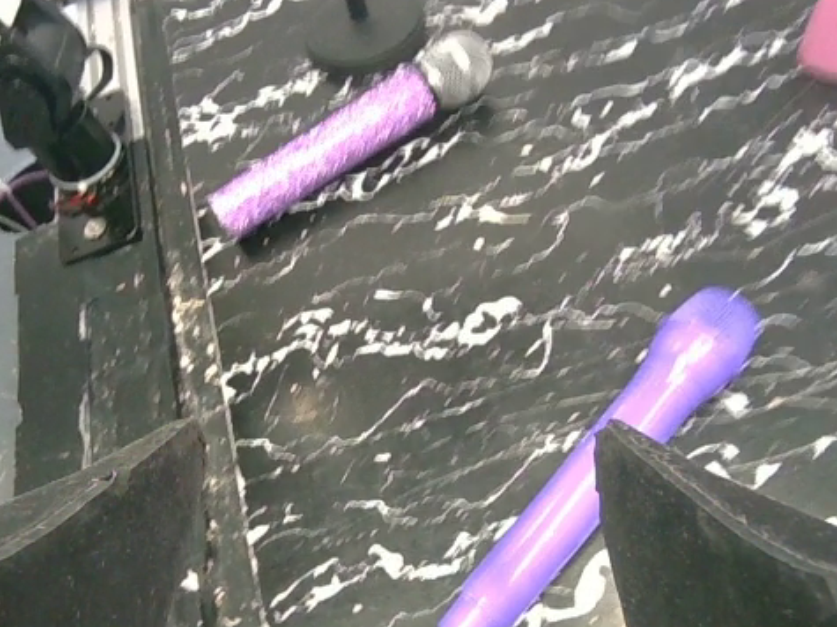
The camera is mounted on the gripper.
Before I go further, how long is the violet microphone at (450, 74)?
around 0.239 meters
Tell me the width of the violet microphone at (450, 74) in the real world.
around 0.041 meters
How far from the violet microphone at (450, 74) is the stand at (369, 30)?
around 0.128 meters
